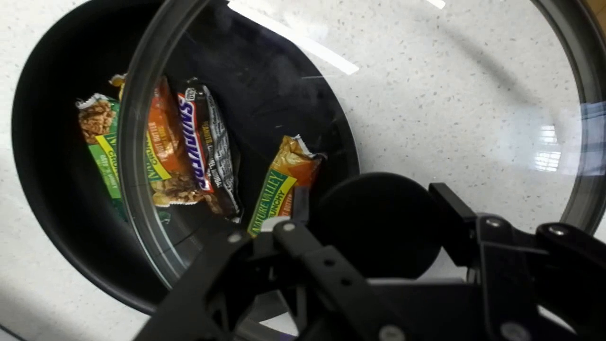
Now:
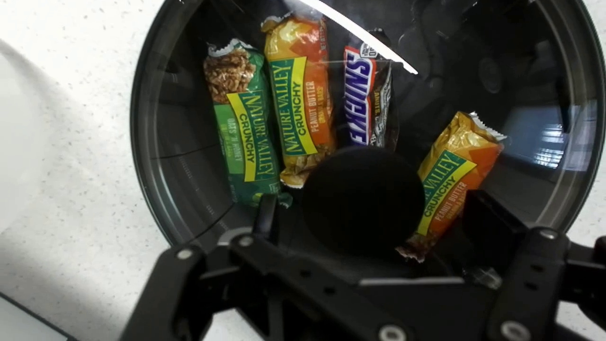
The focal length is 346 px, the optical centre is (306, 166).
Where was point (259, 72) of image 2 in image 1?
[117, 117]
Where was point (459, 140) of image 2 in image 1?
[280, 160]
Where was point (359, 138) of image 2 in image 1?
[195, 164]
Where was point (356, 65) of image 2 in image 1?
[184, 106]
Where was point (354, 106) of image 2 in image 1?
[187, 139]
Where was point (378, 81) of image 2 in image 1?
[202, 118]
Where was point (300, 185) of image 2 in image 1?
[169, 205]
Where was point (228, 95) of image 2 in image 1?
[96, 137]
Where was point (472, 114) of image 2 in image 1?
[297, 137]
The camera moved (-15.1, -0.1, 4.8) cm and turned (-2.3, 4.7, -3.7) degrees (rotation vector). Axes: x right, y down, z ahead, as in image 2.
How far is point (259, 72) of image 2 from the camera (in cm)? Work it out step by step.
In image 1: (117, 117)
Lens distortion: small
With the camera's turn undone = (117, 117) rotated by (2.3, -4.7, 3.7) degrees = (81, 86)
Shift in x = 81 − 259 = -178 px
Pixels from centre = 81 − 306 = -225 px
Depth = (focal length × move right − pixels from centre × move ahead) / shift = (346 × (-15.1) − (-225) × 4.8) / (-178) = (-5224.6 − (-1080)) / (-178) = -4144.6 / (-178) = 23.3 cm
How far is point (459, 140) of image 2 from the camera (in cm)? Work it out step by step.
In image 1: (280, 160)
Lens distortion: small
With the camera's turn undone = (280, 160) rotated by (2.3, -4.7, 3.7) degrees = (252, 143)
Shift in x = 252 − 459 = -207 px
Pixels from centre = 252 − 306 = -54 px
Depth = (focal length × move right − pixels from centre × move ahead) / shift = (346 × (-15.1) − (-54) × 4.8) / (-207) = (-5224.6 − (-259.2)) / (-207) = -4965.4 / (-207) = 24.0 cm
